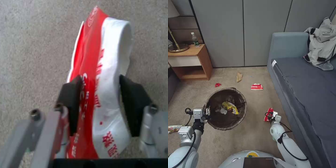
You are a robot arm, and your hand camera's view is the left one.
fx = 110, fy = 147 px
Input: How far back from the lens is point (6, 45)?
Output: 20.1 centimeters
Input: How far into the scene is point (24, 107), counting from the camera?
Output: 17.1 centimeters
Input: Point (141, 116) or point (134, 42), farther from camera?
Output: Point (134, 42)
